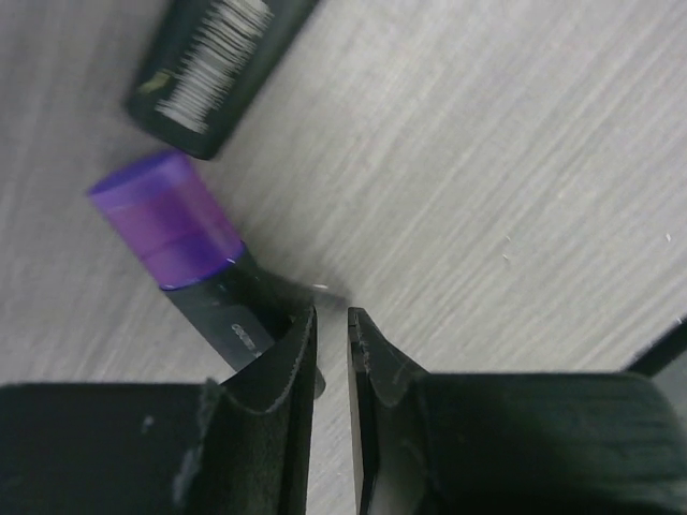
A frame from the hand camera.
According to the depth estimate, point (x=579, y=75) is 12.4cm from the camera.
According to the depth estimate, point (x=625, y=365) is 21.9cm from the camera.
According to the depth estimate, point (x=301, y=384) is 8.3cm from the camera.
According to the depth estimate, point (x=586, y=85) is 12.6cm from the camera.
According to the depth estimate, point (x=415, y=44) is 10.9cm from the camera.
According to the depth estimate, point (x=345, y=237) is 13.8cm from the camera.
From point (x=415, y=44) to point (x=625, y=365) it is 20.2cm.
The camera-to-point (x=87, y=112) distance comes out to 10.1cm.
